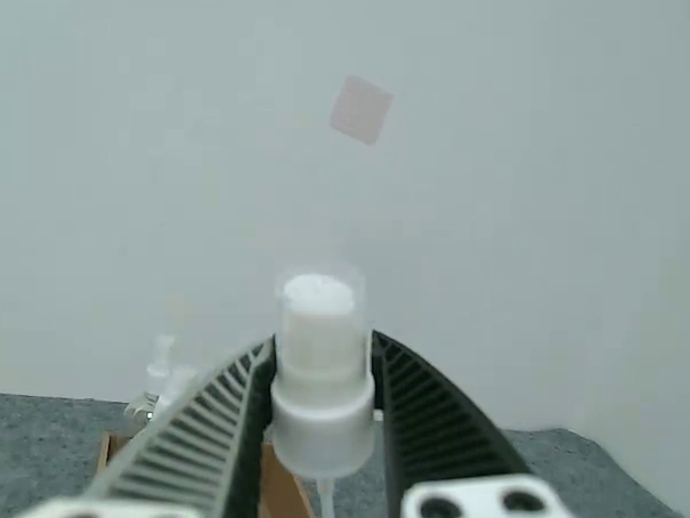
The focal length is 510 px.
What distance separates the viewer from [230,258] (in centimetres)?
58.1

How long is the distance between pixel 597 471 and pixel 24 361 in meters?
0.811

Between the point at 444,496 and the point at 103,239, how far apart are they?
0.526 m

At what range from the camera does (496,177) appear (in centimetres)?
66.8

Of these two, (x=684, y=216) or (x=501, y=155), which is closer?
(x=501, y=155)

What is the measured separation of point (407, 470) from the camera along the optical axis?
0.086 metres

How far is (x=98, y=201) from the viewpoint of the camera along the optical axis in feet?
1.690

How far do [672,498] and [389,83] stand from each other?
747 mm

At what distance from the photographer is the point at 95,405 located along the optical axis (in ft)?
1.843

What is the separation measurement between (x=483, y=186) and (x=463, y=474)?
618 mm

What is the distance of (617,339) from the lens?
864 mm

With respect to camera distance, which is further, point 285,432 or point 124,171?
point 124,171

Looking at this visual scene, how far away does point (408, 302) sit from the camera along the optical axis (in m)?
0.689

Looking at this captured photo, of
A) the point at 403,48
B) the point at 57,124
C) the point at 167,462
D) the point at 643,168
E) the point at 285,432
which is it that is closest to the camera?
the point at 167,462

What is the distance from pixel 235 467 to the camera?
8.6 cm

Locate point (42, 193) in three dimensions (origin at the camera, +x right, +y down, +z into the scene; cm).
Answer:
(-29.0, -6.3, 49.6)

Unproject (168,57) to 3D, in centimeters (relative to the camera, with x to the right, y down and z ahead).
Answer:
(-17.0, -19.3, 49.7)

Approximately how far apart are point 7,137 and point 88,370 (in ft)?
0.820

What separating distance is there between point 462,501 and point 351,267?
0.568m

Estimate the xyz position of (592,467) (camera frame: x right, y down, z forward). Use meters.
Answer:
(0.396, 0.333, 0.823)

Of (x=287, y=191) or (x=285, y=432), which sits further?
(x=287, y=191)

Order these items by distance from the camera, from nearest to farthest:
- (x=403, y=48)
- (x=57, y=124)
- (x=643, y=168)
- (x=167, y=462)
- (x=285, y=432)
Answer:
(x=167, y=462) → (x=285, y=432) → (x=57, y=124) → (x=403, y=48) → (x=643, y=168)

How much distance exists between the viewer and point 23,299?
0.518m
